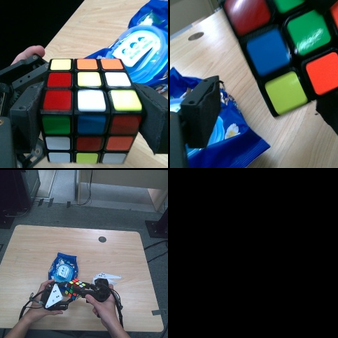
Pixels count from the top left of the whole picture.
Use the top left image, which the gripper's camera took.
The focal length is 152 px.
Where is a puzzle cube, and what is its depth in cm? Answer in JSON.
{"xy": [89, 105], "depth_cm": 8.1}
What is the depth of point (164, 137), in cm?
7.0
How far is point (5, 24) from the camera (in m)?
0.75
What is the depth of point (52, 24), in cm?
90.2
